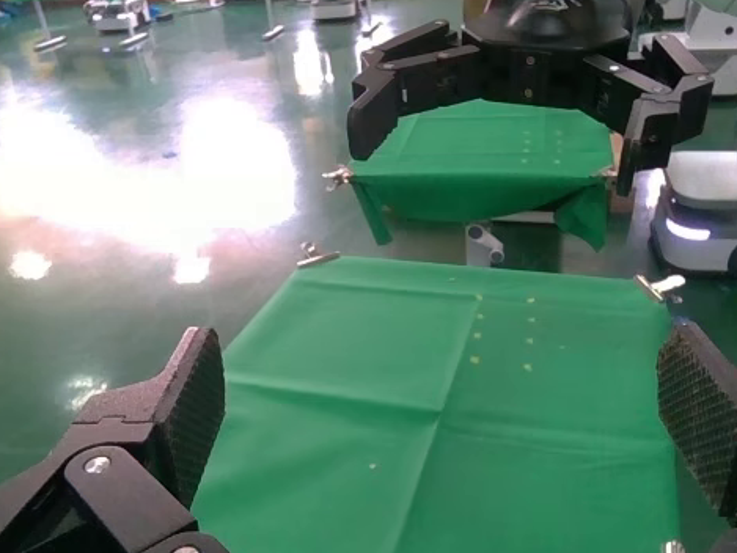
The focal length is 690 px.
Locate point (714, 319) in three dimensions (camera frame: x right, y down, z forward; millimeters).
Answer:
(913, 114, 1760)

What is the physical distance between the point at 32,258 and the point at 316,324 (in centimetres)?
190.7

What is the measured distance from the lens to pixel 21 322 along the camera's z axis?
2.132 m

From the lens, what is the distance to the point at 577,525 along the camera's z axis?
2.094 ft

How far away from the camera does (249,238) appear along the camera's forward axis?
254.1cm

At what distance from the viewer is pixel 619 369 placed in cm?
83.4

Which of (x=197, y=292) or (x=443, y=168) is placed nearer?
(x=443, y=168)

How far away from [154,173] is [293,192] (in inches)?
26.90

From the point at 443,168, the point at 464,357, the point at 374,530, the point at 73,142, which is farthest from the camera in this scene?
the point at 73,142

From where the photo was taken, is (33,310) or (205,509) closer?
(205,509)

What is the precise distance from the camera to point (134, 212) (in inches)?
109.03

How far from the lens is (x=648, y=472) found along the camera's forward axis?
2.258 ft

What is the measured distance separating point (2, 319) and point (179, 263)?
57.4 cm

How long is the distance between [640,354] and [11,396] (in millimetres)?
1634

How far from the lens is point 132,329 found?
6.803 ft

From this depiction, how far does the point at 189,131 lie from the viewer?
3563 millimetres

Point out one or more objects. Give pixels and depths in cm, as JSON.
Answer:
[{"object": "green cloth", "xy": [453, 429], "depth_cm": 75.9}]

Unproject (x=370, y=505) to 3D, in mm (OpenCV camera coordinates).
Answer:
(2, 229, 675)
